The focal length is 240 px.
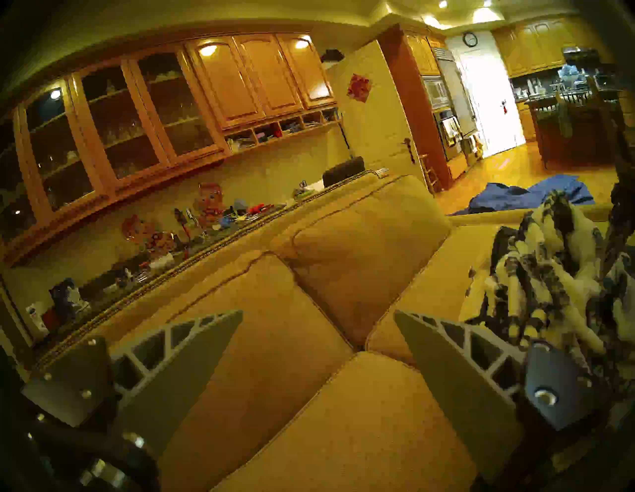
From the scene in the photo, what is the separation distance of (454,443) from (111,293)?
1619 mm

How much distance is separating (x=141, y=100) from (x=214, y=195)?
34.50 inches

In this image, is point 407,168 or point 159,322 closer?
point 159,322

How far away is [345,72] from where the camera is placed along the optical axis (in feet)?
8.243

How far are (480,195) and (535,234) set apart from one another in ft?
8.944

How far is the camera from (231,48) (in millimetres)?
1726

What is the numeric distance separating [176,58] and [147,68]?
23.1 centimetres

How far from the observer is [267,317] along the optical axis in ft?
1.502

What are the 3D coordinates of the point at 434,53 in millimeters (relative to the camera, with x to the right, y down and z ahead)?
(1827, -2987, 3199)

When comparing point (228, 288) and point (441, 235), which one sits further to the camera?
point (441, 235)

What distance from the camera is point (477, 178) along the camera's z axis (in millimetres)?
3191

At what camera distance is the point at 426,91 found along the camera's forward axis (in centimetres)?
295.0

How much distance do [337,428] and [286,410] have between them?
0.103 m

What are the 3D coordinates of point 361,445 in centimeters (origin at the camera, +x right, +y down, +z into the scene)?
(6.0, 26.7, 28.9)

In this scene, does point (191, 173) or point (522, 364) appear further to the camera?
point (191, 173)

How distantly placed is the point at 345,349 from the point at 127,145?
1.808 metres

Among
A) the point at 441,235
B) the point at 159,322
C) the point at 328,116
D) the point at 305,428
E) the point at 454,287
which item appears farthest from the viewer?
the point at 328,116

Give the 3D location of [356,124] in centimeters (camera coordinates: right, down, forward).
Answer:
(46.8, -143.0, 272.4)

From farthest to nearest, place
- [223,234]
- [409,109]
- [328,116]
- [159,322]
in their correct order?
1. [409,109]
2. [328,116]
3. [223,234]
4. [159,322]

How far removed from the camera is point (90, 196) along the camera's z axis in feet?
4.021

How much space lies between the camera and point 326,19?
216.2cm

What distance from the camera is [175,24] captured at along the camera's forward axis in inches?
52.51

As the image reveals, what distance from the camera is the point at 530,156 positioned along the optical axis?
3.147 m
